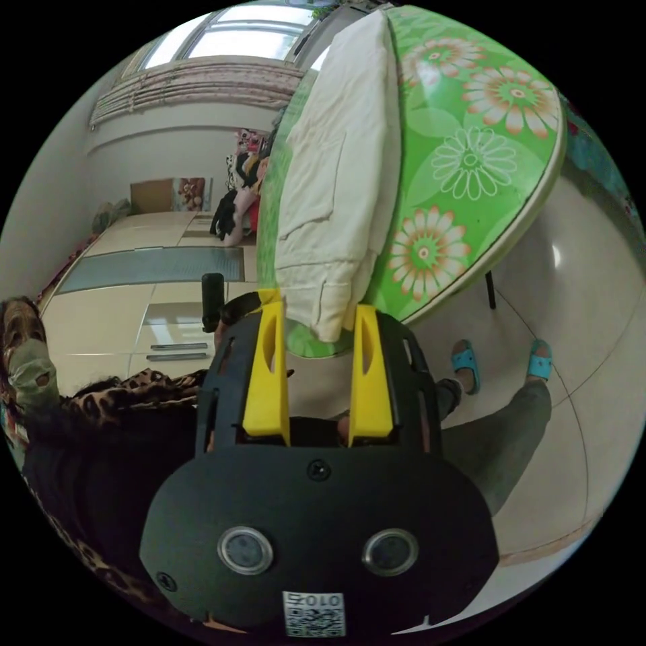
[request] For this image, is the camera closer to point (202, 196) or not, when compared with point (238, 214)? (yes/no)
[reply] no
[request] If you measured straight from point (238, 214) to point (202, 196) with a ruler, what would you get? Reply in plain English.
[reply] roughly 1.27 metres
